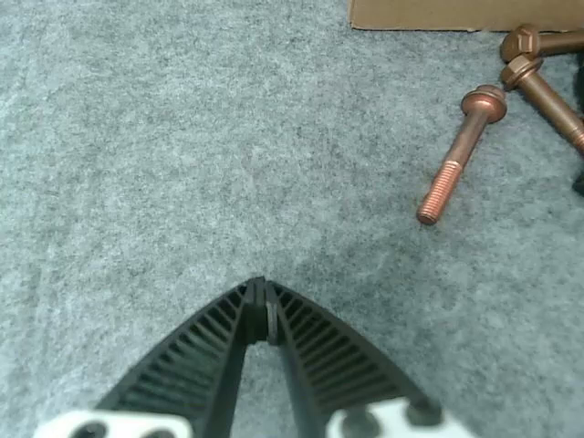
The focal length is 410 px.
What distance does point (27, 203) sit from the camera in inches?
7.49

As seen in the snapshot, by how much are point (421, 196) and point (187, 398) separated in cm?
14.2

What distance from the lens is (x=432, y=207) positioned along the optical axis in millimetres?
180

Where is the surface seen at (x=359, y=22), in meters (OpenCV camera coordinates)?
(0.038, -0.109, 0.230)

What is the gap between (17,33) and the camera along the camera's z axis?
0.23 metres

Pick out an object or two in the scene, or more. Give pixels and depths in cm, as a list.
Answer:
- loose bolt (461, 155): 18.8 cm

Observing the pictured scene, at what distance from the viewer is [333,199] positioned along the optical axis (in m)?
0.19

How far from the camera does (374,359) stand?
9.1 centimetres

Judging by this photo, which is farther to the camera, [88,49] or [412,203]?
[88,49]

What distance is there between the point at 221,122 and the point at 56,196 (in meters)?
0.09

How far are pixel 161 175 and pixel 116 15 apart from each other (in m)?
0.11

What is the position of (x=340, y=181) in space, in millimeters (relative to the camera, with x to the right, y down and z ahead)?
(24, -18, 194)

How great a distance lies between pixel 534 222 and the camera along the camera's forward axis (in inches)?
7.32

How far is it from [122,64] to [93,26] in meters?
0.04

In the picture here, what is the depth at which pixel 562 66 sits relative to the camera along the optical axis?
223mm

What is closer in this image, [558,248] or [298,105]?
[558,248]

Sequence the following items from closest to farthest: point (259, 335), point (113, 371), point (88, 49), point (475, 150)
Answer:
point (259, 335) < point (113, 371) < point (475, 150) < point (88, 49)

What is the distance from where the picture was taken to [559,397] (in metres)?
0.16
